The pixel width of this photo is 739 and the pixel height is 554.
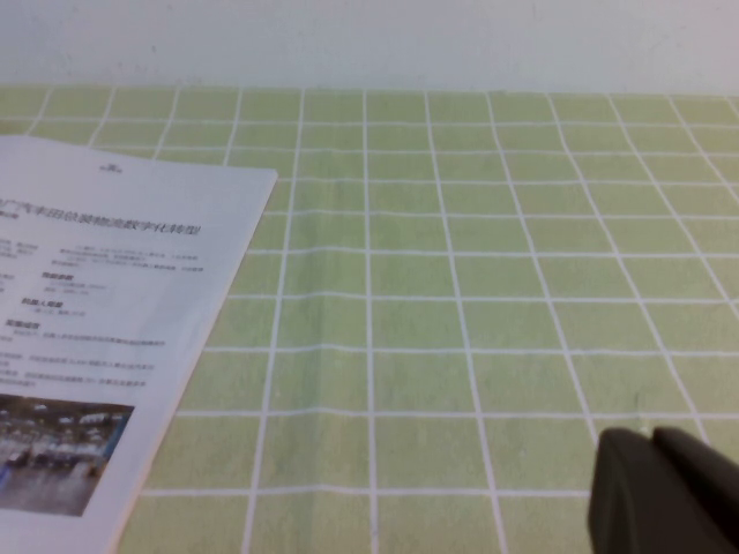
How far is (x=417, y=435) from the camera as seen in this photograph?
1.004ft

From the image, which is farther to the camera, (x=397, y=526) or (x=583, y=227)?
(x=583, y=227)

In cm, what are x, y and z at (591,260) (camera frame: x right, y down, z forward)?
(13.0, -1.9, 40.9)

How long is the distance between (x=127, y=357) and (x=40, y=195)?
0.539ft

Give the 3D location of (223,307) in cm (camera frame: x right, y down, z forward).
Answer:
(-7.5, 0.8, 36.7)

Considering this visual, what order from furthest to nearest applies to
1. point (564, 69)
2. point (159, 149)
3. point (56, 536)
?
point (564, 69) > point (159, 149) > point (56, 536)

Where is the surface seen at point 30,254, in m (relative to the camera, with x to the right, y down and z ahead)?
(-0.188, -0.021, 0.394)

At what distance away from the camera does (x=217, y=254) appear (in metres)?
0.401

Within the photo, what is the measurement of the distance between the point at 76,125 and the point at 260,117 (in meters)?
0.132

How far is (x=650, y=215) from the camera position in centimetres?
44.7

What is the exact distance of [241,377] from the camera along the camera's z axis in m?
0.329

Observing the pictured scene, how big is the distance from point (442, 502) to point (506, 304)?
131 mm

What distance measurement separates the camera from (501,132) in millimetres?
527

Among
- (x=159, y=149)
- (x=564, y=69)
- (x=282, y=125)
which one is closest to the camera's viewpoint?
(x=159, y=149)

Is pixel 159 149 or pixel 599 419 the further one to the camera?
pixel 159 149

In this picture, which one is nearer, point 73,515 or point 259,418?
point 73,515

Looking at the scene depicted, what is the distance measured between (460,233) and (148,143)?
23.3 cm

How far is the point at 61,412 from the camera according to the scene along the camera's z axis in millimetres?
308

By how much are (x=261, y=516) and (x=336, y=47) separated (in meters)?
0.393

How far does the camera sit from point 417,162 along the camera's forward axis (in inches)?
19.35

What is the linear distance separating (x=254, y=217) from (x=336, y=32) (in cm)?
19.5

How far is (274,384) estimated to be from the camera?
1.071 ft

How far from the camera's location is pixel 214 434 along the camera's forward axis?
0.995ft
